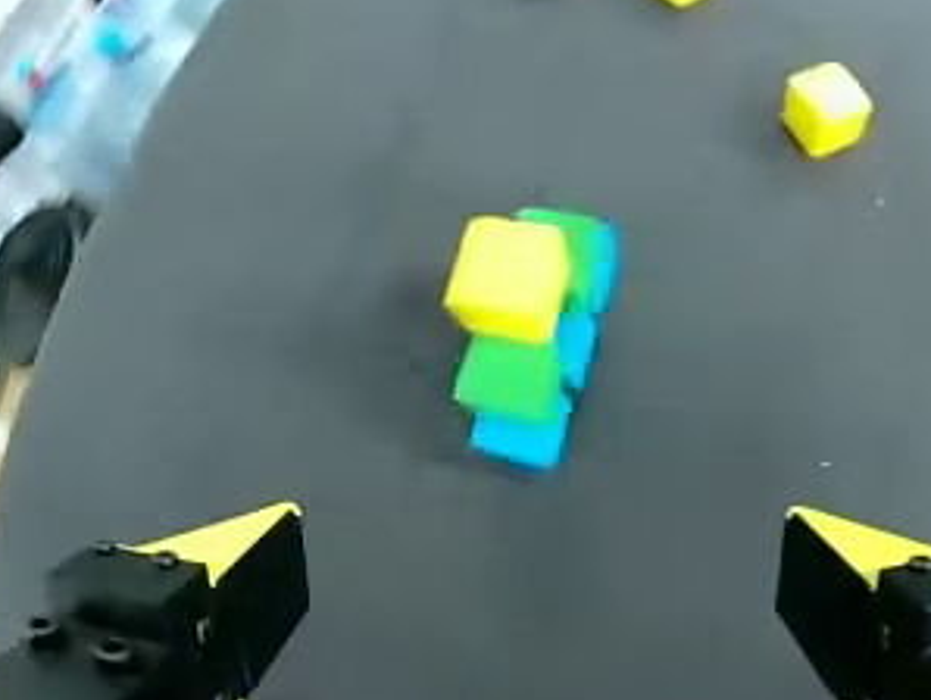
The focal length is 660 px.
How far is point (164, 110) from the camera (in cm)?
40.3
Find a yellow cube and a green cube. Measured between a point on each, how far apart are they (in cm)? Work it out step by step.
Yellow cube: at (513, 264), depth: about 21.1 cm
Green cube: at (513, 379), depth: about 22.6 cm
Difference in the image plane: about 4.0 cm
Depth difference = 22.6 - 21.1 = 1.5 cm
Distance = sqrt(difference in the image plane^2 + depth difference^2) = sqrt(4.0^2 + 1.5^2) = 4.3 cm
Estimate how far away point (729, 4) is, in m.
0.355
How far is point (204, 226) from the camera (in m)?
0.354
